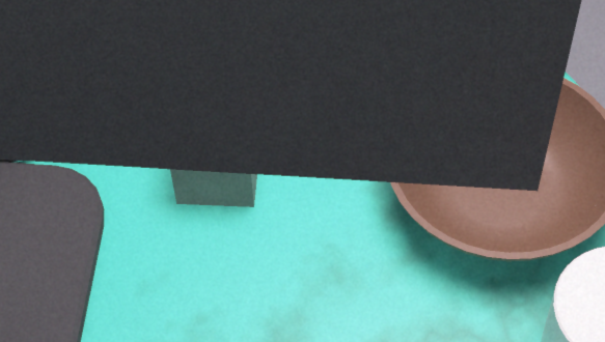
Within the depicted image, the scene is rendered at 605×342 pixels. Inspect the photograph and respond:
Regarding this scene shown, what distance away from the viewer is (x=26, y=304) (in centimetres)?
52.3

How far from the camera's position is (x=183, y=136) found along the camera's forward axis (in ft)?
1.258

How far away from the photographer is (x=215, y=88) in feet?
1.192

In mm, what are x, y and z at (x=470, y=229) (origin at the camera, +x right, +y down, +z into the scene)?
(71, 25, 545)

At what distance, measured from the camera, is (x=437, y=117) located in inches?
14.38

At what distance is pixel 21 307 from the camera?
52.2 centimetres

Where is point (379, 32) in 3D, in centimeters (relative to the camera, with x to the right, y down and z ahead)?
(2.0, -3.6, 33.8)

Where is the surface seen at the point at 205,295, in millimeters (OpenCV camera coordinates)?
(-40, 51, 535)

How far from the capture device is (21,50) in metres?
0.357

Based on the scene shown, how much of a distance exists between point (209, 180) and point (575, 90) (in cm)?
16.1

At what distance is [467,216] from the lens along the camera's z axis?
0.549 metres

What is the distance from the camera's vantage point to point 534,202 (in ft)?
1.811

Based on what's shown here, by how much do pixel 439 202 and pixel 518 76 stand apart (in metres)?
0.209

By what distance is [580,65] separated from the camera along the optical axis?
5.226 ft
